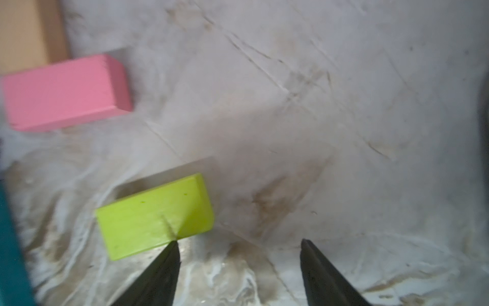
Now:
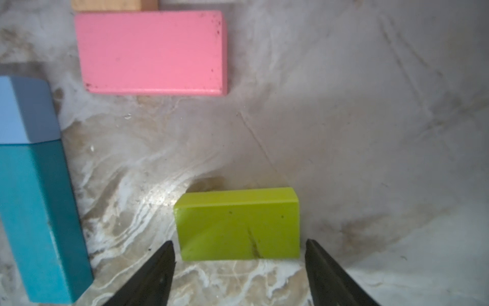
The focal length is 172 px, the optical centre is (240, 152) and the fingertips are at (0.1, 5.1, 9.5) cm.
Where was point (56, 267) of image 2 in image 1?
out of view
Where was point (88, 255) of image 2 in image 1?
[32, 289]
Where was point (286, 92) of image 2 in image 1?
[177, 99]
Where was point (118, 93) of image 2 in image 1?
[42, 127]
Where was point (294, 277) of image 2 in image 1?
[228, 259]
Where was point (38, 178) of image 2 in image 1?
out of view
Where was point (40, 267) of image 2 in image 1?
out of view
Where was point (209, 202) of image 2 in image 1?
[126, 198]
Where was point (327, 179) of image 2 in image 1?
[227, 158]
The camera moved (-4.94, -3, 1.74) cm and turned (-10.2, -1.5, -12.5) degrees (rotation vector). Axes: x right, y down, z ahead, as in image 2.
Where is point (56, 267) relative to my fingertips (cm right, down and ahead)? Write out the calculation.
Match in image 1: out of view, so can't triangulate
Depth by eye ≈ 9.6 cm
Right of the camera ≈ -10.4 cm
Down from the camera ≈ 6.0 cm
Offset = (right, down, depth) - fingertips = (-10.4, 6.0, 9.6) - (0.1, 5.1, 9.5) = (-10.5, 0.9, 0.1) cm
Between the fingers? no
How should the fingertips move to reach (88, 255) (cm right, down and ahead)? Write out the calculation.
Match in image 1: (32, 289)
Lens distortion: small
Corrected for the turn = (32, 289) rotated by (10.2, 1.5, 12.5) degrees = (42, 202)
Shift in y = 202 - 255 = -53 px
Pixels from centre = 202 - 152 = 50 px
Depth = (focal length · move down - pixels from centre · move ahead) / shift = (172 · (-3) - 50 · 1.74) / (-53) = (-516 - 87) / (-53) = -603 / (-53) = 11.4 cm
Right of the camera ≈ -10.1 cm
Down from the camera ≈ 6.4 cm
Offset = (right, down, depth) - fingertips = (-10.1, 6.4, 11.4) - (0.1, 5.1, 9.5) = (-10.2, 1.3, 1.9) cm
Between the fingers? no
